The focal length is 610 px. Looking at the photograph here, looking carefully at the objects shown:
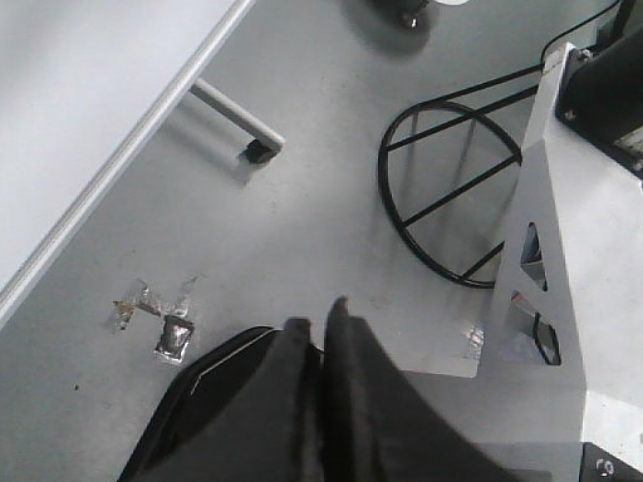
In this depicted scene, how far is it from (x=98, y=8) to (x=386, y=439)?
32.1 centimetres

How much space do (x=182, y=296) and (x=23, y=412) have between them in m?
0.30

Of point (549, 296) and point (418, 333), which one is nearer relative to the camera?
point (549, 296)

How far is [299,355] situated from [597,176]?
43.1cm

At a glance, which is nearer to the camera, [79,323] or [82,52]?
[82,52]

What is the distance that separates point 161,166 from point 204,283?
9.24 inches

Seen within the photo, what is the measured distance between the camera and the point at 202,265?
44.32 inches

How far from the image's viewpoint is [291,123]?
1.32 meters

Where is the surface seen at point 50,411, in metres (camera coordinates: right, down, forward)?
(-0.407, 0.255, 0.947)

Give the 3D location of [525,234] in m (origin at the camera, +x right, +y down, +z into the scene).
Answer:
(0.165, -0.006, 0.496)

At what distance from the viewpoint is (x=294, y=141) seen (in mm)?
1310

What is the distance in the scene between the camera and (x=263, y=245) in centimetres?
119.5

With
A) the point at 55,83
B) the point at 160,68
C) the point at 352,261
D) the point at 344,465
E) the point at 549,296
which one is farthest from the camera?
the point at 352,261

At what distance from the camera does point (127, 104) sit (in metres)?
0.38

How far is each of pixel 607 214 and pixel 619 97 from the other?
92mm

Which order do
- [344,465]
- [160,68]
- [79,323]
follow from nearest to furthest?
[344,465], [160,68], [79,323]

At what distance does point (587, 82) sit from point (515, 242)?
0.445ft

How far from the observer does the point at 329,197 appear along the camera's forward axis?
130.7 cm

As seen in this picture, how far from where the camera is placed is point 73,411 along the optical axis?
3.152 feet

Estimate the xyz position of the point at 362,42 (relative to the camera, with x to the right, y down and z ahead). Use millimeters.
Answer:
(100, -490, 1502)

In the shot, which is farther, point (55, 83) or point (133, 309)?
point (133, 309)

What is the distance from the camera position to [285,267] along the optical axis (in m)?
1.20

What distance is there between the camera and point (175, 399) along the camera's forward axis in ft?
3.19
